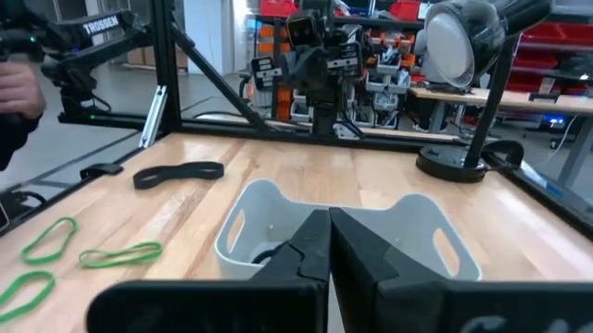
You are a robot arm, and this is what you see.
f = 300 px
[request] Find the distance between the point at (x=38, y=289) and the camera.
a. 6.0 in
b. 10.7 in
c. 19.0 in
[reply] b.
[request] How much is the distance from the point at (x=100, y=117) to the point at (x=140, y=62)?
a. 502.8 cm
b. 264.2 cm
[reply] a.
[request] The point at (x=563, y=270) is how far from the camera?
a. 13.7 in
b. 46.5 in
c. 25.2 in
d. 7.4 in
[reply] a.
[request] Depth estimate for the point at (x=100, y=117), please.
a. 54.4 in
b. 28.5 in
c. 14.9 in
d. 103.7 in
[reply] b.
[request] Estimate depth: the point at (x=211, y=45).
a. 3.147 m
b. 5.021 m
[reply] b.
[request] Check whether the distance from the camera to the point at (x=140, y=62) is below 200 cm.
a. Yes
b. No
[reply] b.
